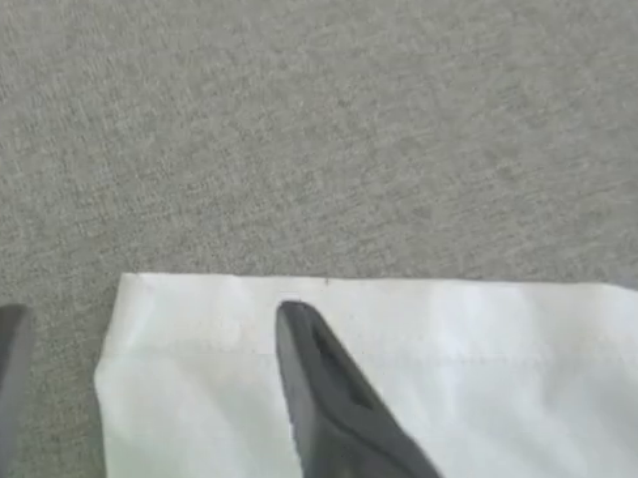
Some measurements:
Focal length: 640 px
depth of the spot at pixel <203, 226>
Tell me briefly.
Around 0.154 meters.
For this image, determine the depth of the spot at pixel <552, 212>. Tell me briefly.
Close to 0.176 meters.
The spot at pixel <588, 5> farther than the spot at pixel <345, 131> by? Tell me briefly.
It's 0.030 meters deeper.
how far between the spot at pixel <602, 239> and the spot at pixel <588, 5>
Tell me briefly.
I get 0.068 meters.
